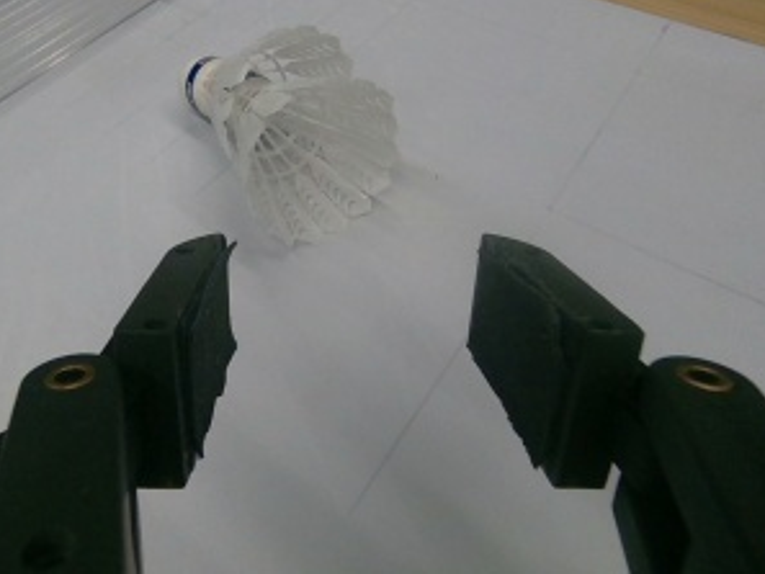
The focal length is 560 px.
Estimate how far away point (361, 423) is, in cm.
17.2
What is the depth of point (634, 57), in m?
0.267
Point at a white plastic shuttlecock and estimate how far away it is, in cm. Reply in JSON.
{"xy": [294, 176], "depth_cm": 22.8}
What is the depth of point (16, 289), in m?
0.208
